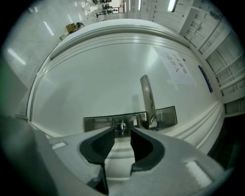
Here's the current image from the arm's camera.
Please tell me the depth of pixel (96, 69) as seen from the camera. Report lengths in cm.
22.8 centimetres
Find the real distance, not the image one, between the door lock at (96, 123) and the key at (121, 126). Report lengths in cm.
7.5 centimetres
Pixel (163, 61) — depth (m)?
0.236 metres
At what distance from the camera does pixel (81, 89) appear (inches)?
7.8 inches
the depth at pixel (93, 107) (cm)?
17.6 centimetres
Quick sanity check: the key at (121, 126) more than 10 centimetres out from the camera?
Yes
